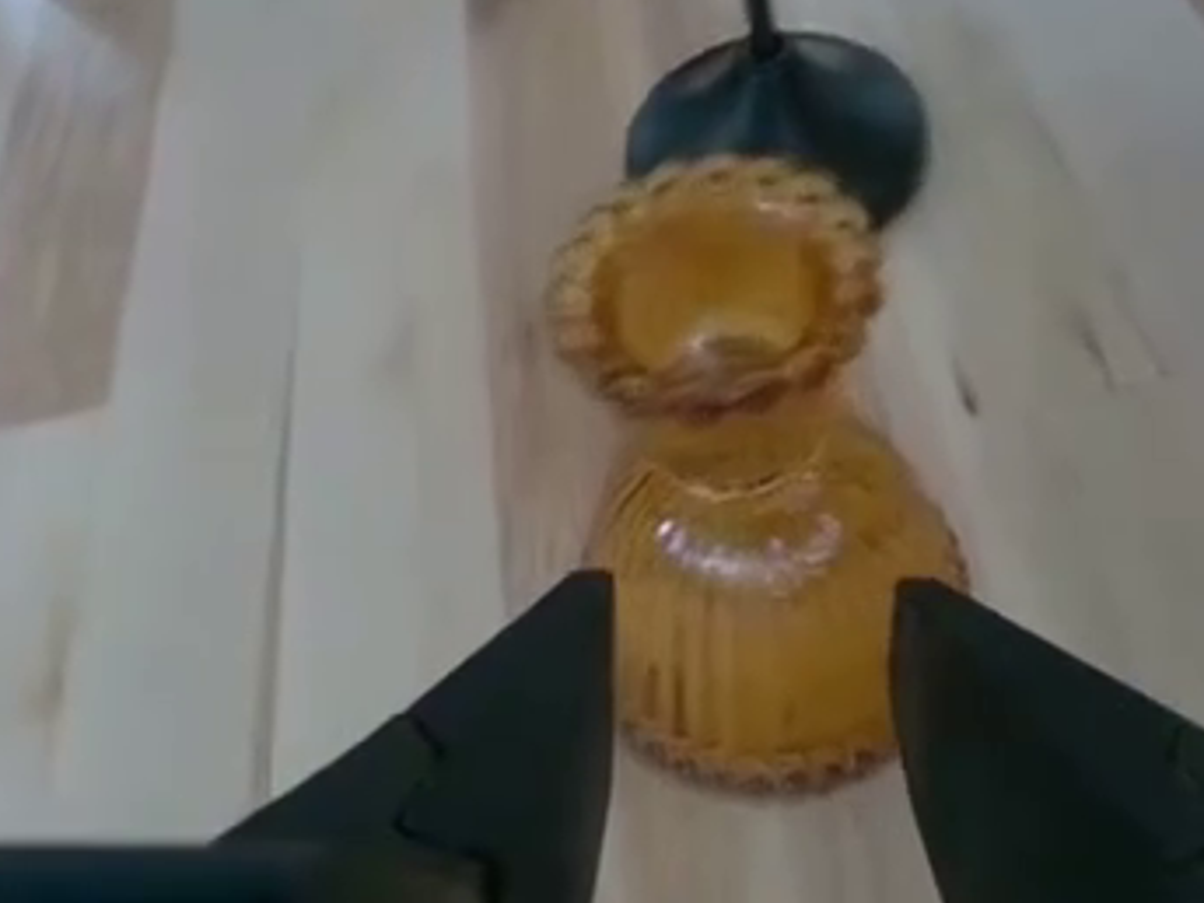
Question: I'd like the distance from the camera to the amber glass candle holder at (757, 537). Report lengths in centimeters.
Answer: 15.8

